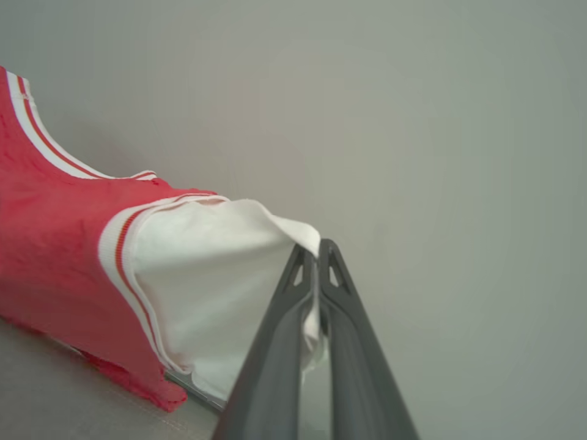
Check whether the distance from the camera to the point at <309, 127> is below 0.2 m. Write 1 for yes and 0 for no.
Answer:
0
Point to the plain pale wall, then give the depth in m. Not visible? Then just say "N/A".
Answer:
<494, 153>, 0.285 m
